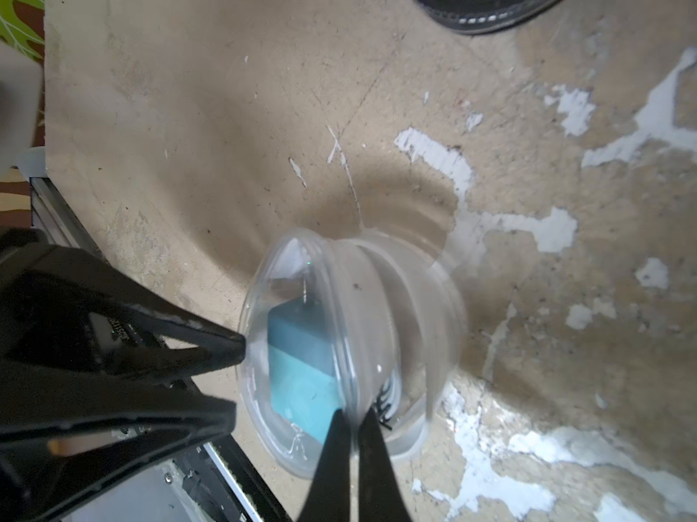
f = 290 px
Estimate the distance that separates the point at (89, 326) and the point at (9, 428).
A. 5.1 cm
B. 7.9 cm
A.
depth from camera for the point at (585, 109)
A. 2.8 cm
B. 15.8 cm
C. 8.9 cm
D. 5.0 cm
C.
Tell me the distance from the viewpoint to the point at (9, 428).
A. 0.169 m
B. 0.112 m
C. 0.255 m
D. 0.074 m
D.
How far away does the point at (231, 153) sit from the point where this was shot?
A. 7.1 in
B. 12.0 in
A.
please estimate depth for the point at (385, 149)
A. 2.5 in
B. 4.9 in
B.
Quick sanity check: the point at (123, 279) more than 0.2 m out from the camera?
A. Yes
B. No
B.
